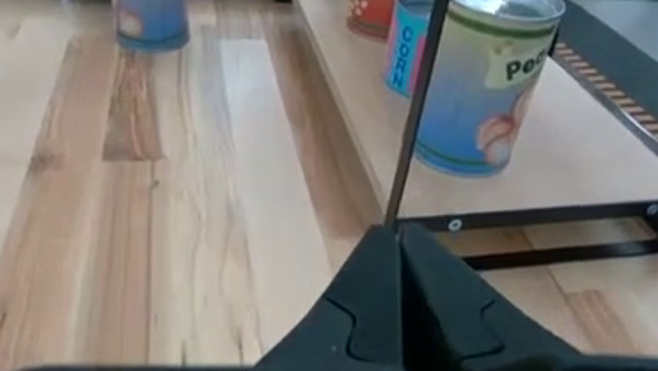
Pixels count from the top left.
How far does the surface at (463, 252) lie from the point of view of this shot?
From the lens, the surface at (463, 252) is about 34.6 cm away.
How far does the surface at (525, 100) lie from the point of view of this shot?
From the lens, the surface at (525, 100) is about 31.2 cm away.
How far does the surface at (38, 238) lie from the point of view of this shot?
From the lens, the surface at (38, 238) is about 32.1 cm away.
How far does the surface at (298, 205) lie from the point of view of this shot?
From the lens, the surface at (298, 205) is about 36.9 cm away.
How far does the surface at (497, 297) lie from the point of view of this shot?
From the lens, the surface at (497, 297) is about 7.6 cm away.
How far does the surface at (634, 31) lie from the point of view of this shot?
From the lens, the surface at (634, 31) is about 278.3 cm away.
